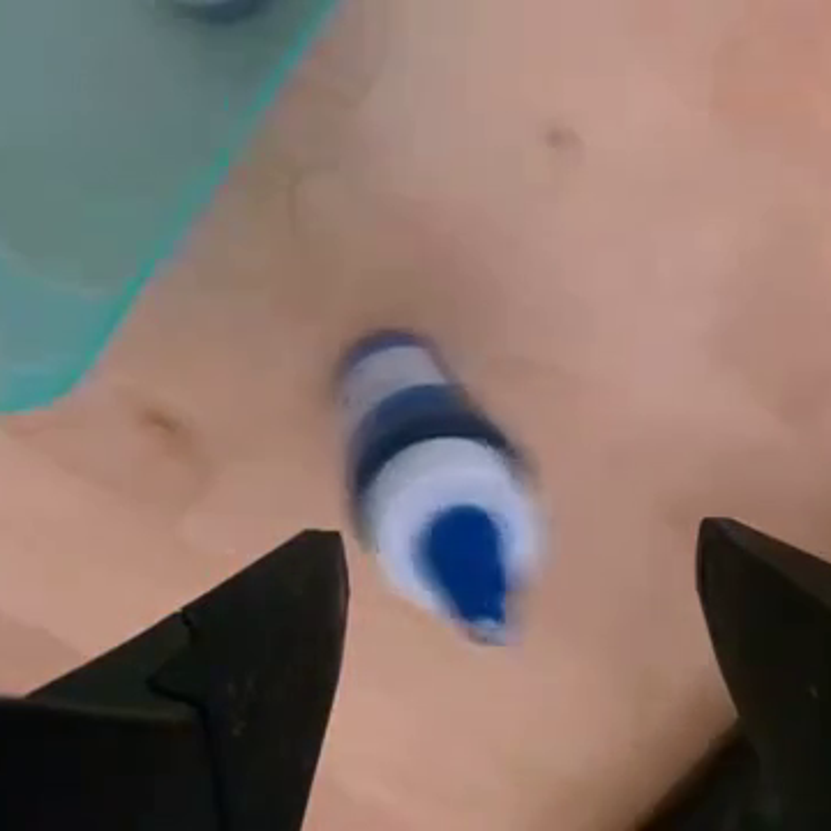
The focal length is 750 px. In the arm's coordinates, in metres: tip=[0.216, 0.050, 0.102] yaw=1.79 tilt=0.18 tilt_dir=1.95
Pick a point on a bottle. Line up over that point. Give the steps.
Bottle: at (446, 520)
Spot straight below the gripper: (498, 496)
Gap right in the image ≈ -0.009 m
Gap up in the image ≈ -0.003 m
Image right, in the arm's axes = (cos(yaw), sin(yaw)) = (cos(1.79), sin(1.79)) = (-0.217, 0.976)
Image up, in the arm's axes = (-sin(yaw), cos(yaw)) = (-0.976, -0.217)
Move = gap right × image right + gap up × image up = -0.009 × (-0.217, 0.976) + (-0.003) × (-0.976, -0.217) = (0.005, -0.008) m
Goal = tip + move = (0.216, 0.050) + (0.005, -0.008) = (0.221, 0.042) m
Distance to move = √(0.005² + (-0.008)²) = 0.009 m
Already lined up (within 0.02 m)? 0.009 < 0.02, so yes
